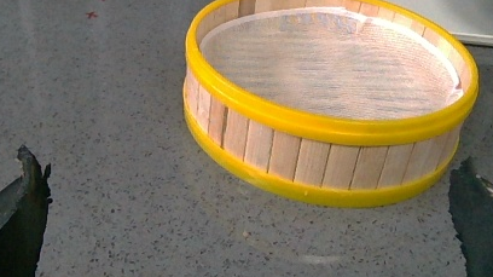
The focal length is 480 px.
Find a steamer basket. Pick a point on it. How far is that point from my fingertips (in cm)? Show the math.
Where the fingertips would meet: pixel (243, 187), depth ≈ 10.2 cm
Steamer basket: pixel (307, 156), depth ≈ 29.5 cm
Forward = object depth - fingertip depth = 29.5 - 10.2 = 19.3 cm
Right of the fingertips ≈ 5.6 cm
Down from the fingertips ≈ 2.2 cm
Straight-line distance = sqrt(forward^2 + right^2 + down^2) = sqrt(19.3^2 + 5.6^2 + 2.2^2) = 20.2 cm
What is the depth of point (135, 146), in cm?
35.5
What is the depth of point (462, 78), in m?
0.354
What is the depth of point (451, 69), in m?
0.375
